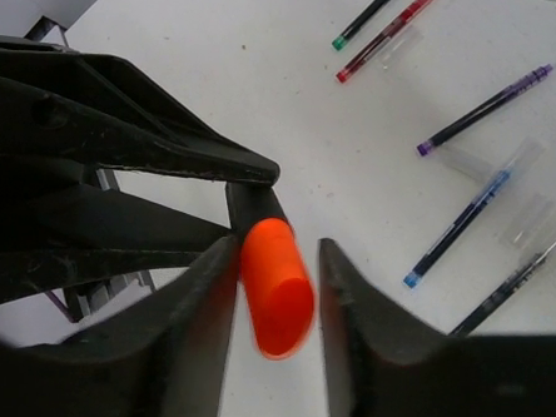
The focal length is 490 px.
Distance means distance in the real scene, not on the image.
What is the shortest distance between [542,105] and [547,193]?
2.67 inches

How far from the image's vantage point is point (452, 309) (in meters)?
0.357

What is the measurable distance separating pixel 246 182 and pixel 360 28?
33.0 centimetres

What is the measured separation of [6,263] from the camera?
0.482 ft

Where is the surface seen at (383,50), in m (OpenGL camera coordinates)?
(0.095, 0.142, -0.432)

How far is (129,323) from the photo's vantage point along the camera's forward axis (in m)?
0.084

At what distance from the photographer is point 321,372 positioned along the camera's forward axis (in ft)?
1.301

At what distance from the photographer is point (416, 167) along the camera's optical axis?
39.4cm

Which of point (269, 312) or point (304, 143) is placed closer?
point (269, 312)

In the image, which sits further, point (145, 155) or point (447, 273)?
point (447, 273)

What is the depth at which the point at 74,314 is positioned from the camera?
55.4 cm

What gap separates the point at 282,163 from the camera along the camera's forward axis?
1.512 ft

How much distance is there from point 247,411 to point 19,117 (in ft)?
1.165

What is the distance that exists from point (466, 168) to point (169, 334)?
341 mm

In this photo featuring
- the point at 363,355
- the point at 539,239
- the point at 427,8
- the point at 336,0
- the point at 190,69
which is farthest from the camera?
the point at 190,69

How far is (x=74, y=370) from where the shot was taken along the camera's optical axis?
46 millimetres

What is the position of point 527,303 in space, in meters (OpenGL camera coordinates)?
(0.173, -0.066, -0.332)

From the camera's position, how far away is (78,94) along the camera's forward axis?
0.169m

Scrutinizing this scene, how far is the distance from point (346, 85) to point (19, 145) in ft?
1.156

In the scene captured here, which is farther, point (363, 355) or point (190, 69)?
point (190, 69)

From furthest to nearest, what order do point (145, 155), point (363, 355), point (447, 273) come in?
point (447, 273), point (145, 155), point (363, 355)

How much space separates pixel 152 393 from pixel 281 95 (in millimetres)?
436

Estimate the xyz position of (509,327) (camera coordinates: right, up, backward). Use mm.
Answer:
(161, -83, -335)
